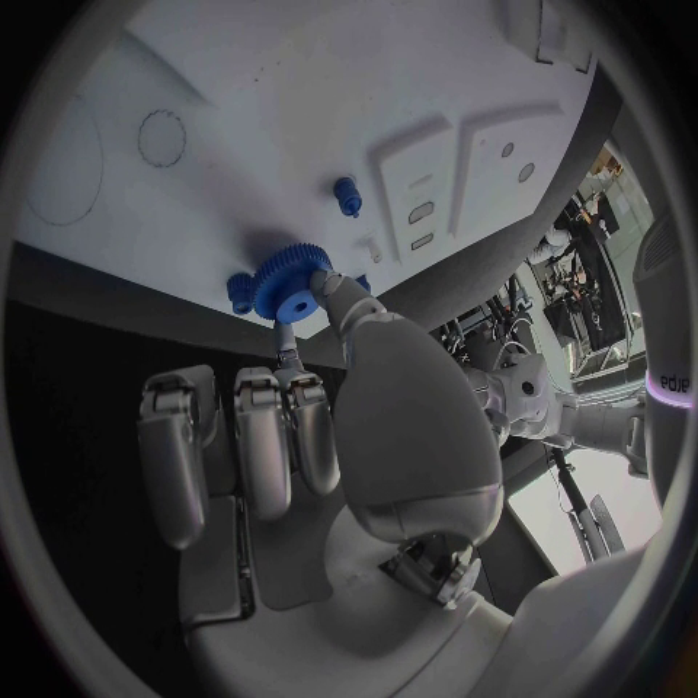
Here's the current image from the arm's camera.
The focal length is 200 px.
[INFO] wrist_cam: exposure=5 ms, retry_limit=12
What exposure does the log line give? 5 ms
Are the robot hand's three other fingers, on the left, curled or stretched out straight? They are curled in towards the palm.
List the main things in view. Robot hand, blue gears, white table, robot arm
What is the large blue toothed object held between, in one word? Fingers
Am I right that the small blue peg at pixel <348, 194> is closer to the camera than the spot at <310, 338>, or not? Yes
